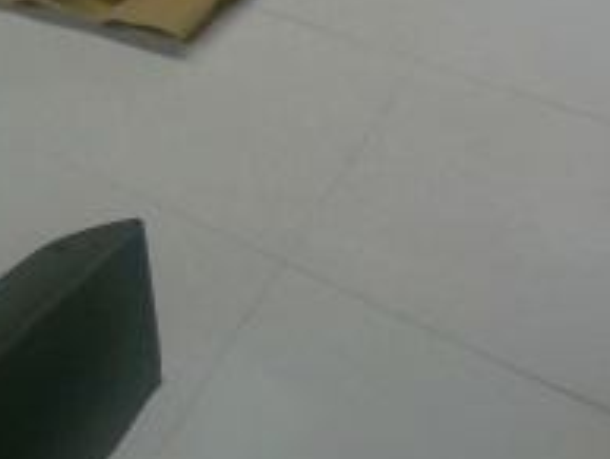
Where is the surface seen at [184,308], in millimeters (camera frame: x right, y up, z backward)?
(-35, -24, -220)

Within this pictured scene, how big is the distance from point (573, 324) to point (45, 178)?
186mm

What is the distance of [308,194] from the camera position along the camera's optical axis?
0.231m

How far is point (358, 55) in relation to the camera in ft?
0.846

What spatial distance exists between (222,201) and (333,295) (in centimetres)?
5.4

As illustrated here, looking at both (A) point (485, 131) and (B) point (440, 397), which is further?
(A) point (485, 131)

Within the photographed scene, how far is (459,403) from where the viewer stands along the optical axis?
186 mm

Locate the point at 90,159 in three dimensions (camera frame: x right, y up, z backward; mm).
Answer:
(-74, 25, -259)

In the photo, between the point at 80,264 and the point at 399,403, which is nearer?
the point at 80,264

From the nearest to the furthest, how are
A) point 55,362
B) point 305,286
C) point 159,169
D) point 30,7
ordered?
point 55,362
point 305,286
point 159,169
point 30,7

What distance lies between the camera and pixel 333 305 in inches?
8.23

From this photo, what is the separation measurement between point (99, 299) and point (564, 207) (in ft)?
0.531

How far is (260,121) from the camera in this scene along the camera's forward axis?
0.826ft

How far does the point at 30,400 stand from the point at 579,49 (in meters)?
0.223

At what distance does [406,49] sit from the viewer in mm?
255

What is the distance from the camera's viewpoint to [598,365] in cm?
18.1

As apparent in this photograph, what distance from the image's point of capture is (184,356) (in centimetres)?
21.2

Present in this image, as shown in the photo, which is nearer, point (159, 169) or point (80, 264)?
point (80, 264)

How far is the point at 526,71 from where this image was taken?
9.36 inches

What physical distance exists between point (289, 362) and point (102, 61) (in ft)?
0.495

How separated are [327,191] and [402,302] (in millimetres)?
48

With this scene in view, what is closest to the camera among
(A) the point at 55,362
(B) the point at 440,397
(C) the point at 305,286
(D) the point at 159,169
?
(A) the point at 55,362

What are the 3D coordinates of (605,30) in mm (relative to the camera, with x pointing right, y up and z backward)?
(112, 74, -239)
